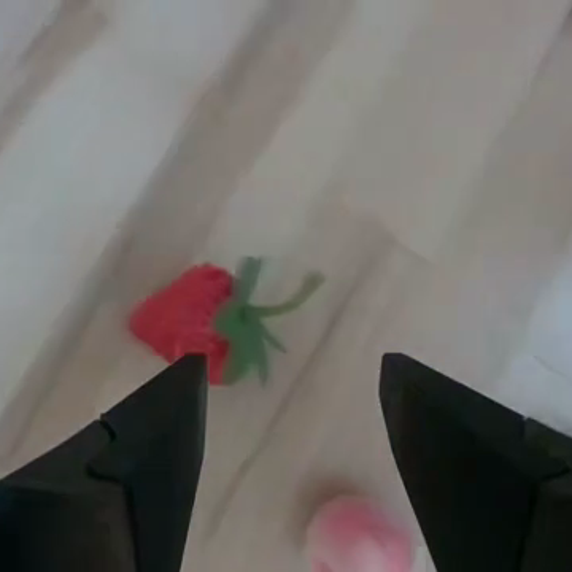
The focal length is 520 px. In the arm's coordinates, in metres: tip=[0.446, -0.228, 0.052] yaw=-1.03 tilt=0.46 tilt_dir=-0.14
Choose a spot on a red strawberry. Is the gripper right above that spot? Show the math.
Red strawberry: pixel (199, 316)
Where the gripper would land: (239, 354)
Offset right in the picture ≈ -0.013 m
Offset up in the picture ≈ 0.011 m
Picture right, in the arm's axes = (cos(yaw), sin(yaw)) = (cos(-1.03), sin(-1.03)) = (0.515, -0.857)
Picture up, in the arm's axes = (-sin(yaw), cos(yaw)) = (0.857, 0.515)
Move = offset right × picture right + offset up × picture up = -0.013 × (0.515, -0.857) + 0.011 × (0.857, 0.515) = (0.003, 0.017) m
Goal = tip + move = (0.446, -0.228) + (0.003, 0.017) = (0.449, -0.211) m
Length of the move = √(0.003² + 0.017²) = 0.017 m
Lined up (within 0.02 m)? 0.017 < 0.02, so yes
